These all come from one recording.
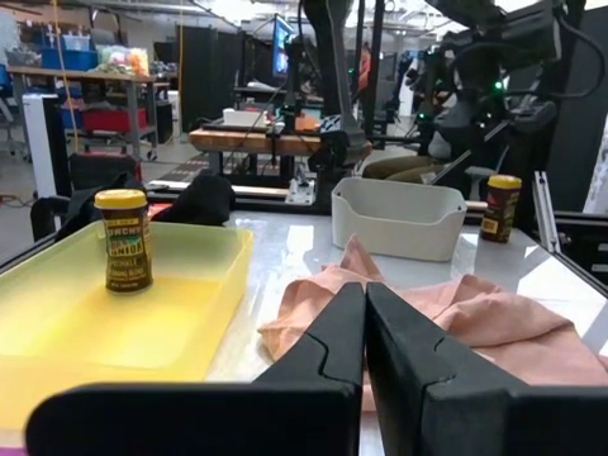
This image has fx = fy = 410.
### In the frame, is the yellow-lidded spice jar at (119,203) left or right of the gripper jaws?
left

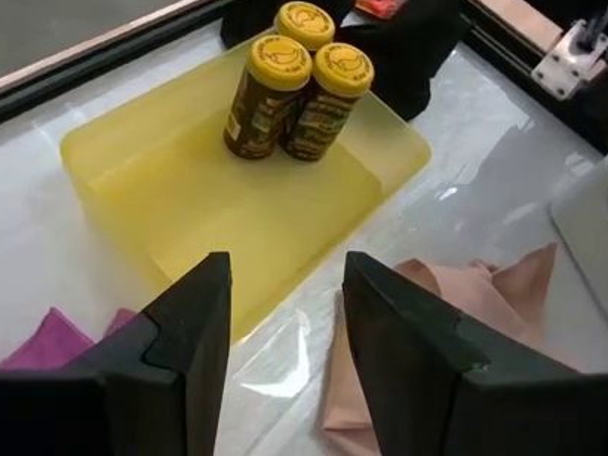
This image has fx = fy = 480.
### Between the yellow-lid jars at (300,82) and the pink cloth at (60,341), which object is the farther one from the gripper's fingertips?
the yellow-lid jars

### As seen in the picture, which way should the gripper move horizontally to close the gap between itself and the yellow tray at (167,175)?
left

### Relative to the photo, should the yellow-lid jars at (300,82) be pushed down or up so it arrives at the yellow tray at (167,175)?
down

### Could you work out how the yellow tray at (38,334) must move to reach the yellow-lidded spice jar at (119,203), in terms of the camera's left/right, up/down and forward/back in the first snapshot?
right: 2.1 inches, up: 4.9 inches and forward: 1.8 inches

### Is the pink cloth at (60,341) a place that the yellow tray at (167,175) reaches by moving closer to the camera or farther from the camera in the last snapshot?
closer

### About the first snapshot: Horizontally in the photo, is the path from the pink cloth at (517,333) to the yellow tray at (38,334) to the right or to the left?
left

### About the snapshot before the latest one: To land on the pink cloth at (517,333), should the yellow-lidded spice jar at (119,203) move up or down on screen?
down

